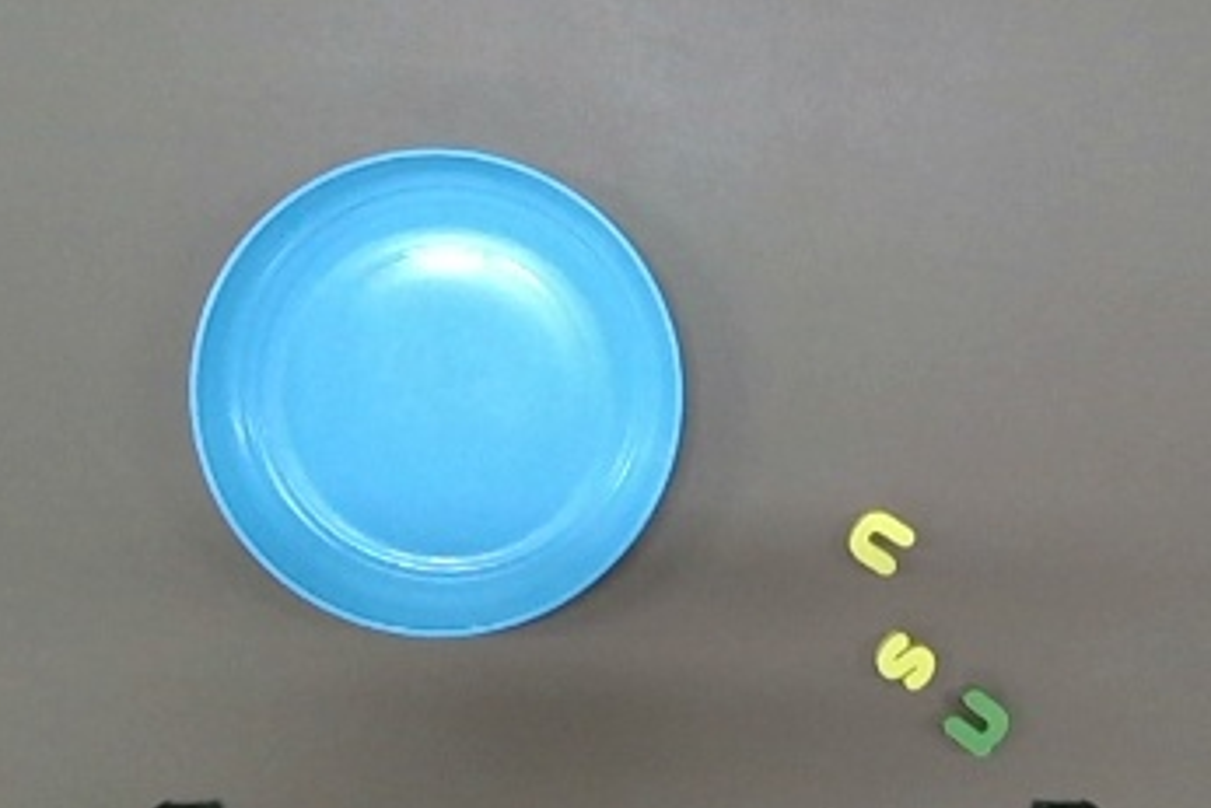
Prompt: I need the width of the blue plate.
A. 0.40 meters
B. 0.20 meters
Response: B.

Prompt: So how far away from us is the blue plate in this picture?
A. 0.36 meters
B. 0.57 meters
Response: B.

